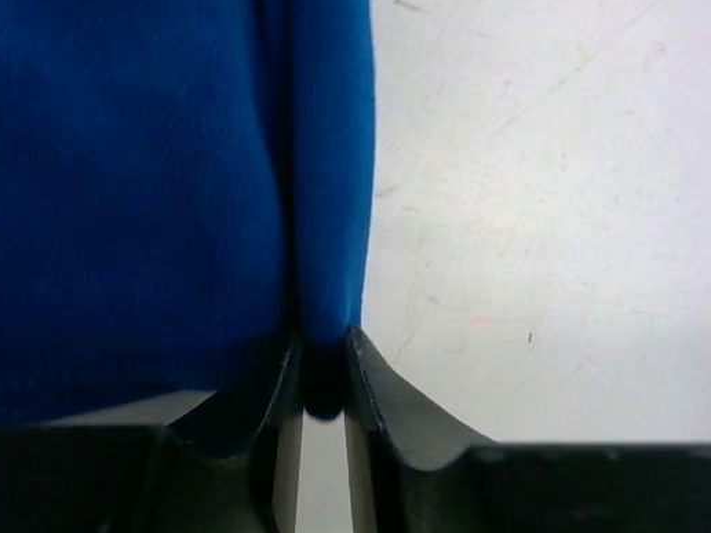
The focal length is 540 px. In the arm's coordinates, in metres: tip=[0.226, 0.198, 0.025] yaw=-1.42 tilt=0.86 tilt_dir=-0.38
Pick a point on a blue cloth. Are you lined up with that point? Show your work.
Blue cloth: at (81, 137)
Where the gripper would land if lowered straight down: (321, 334)
Offset right in the image: about -0.055 m
Offset up in the image: about 0.053 m
Image right, in the arm's axes = (cos(yaw), sin(yaw)) = (cos(-1.42), sin(-1.42)) = (0.150, -0.989)
Image up, in the arm's axes = (-sin(yaw), cos(yaw)) = (0.989, 0.150)
Move = offset right * image right + offset up * image up = -0.055 * (0.150, -0.989) + 0.053 * (0.989, 0.150) = (0.044, 0.062) m
Goal = tip + move = (0.226, 0.198) + (0.044, 0.062) = (0.270, 0.260) m
Distance to move = sqrt(0.044^2 + 0.062^2) = 0.076 m
Lined up (within 0.02 m)? 0.076 >= 0.02, so no
